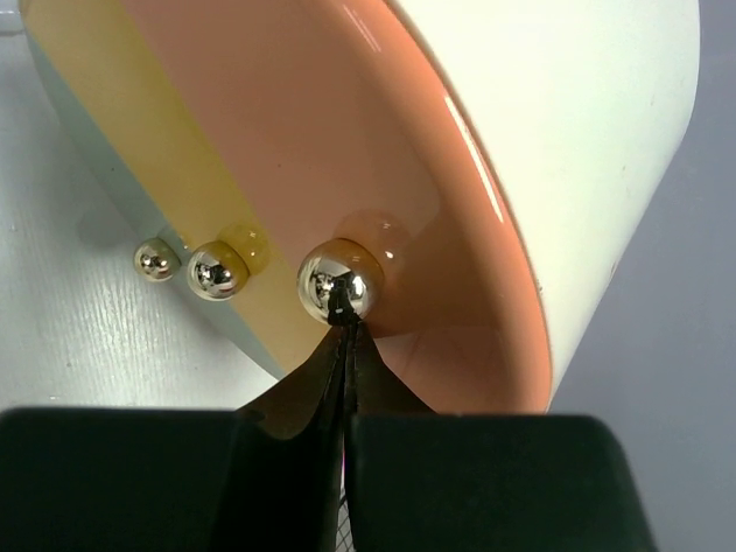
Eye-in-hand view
Quick one: the spot at pixel [151, 176] nearer the lens than the spot at pixel [291, 403]? (Y/N)

N

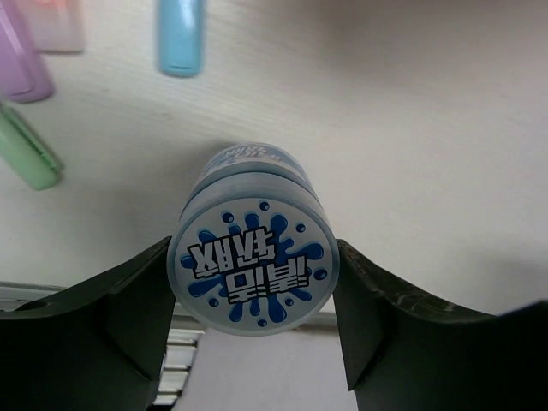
Quick one: the spot at pixel [449, 163] nearer the lens than the spot at pixel [463, 282]? (Y/N)

Y

